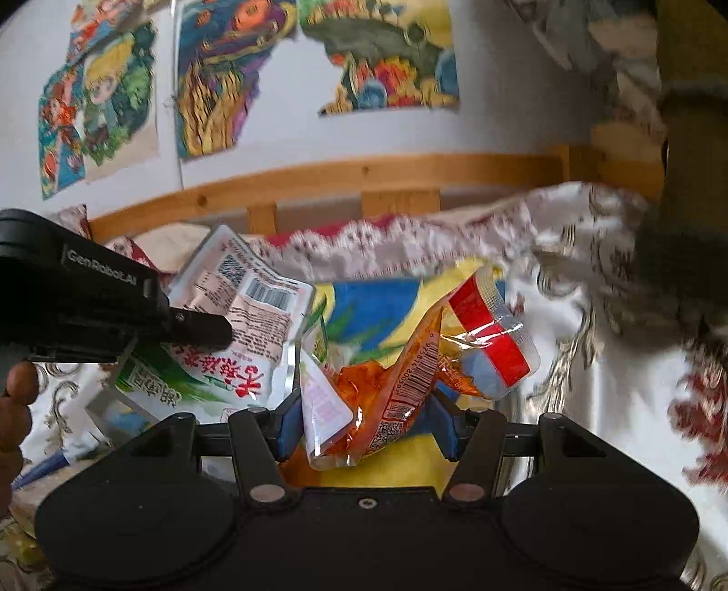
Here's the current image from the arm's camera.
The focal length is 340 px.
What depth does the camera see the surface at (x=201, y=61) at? 46.5 centimeters
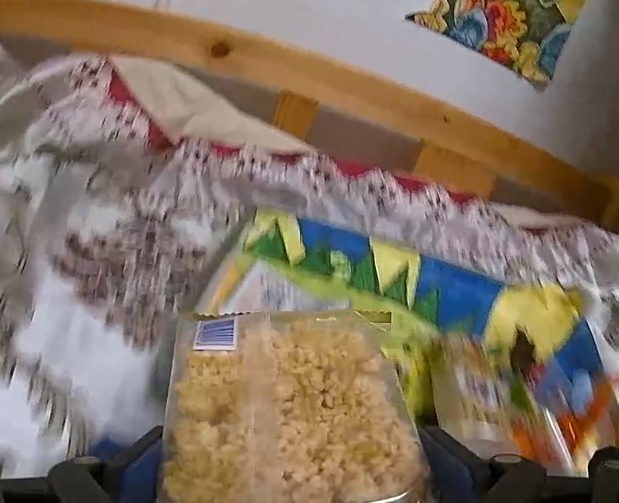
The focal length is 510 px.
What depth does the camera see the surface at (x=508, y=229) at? 57.5 centimeters
